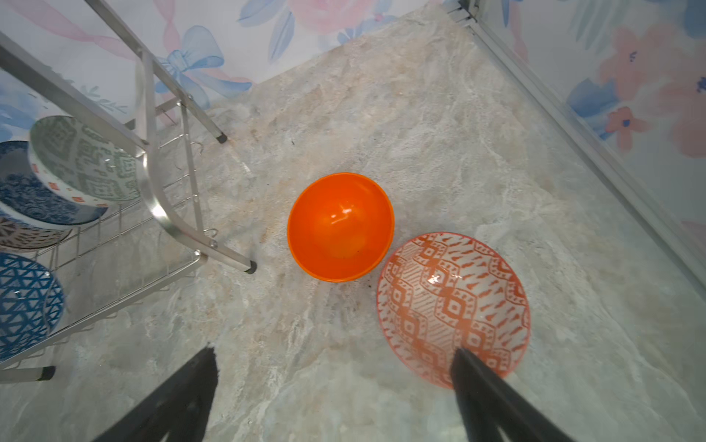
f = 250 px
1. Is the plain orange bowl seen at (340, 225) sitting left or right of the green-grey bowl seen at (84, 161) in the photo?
right
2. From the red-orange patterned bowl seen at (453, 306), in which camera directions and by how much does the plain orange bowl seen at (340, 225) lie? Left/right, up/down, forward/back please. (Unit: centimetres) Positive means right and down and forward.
[-11.5, -7.6, 4.3]
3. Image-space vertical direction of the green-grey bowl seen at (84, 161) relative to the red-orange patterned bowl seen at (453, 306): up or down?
up
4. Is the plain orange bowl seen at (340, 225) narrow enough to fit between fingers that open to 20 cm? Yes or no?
yes
